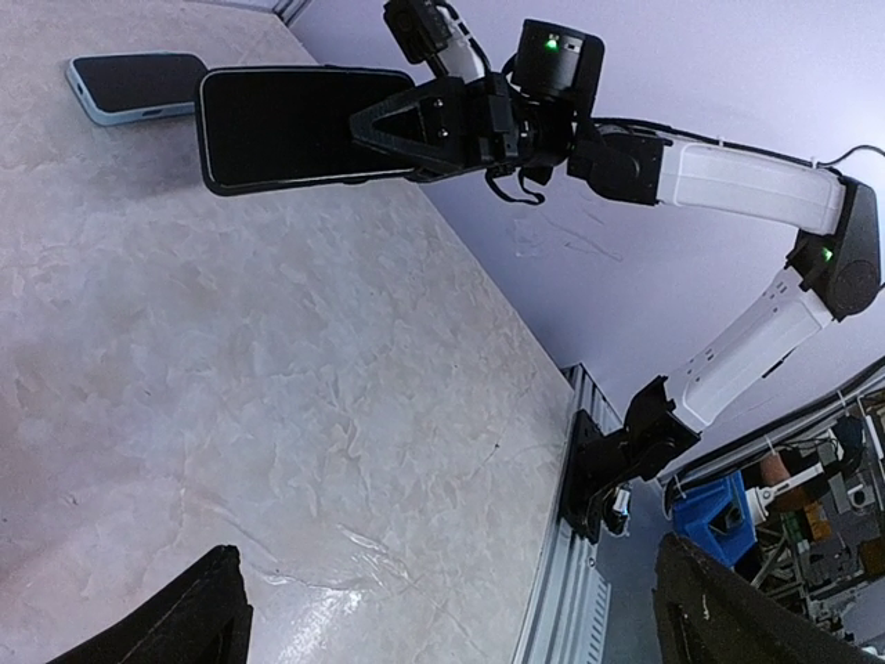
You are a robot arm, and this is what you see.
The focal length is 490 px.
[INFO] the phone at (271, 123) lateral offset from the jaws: 9.7 cm left
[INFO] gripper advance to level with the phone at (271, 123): 21.2 cm
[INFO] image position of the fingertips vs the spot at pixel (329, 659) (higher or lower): higher
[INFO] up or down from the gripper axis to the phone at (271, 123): up
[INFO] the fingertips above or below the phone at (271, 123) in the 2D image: below
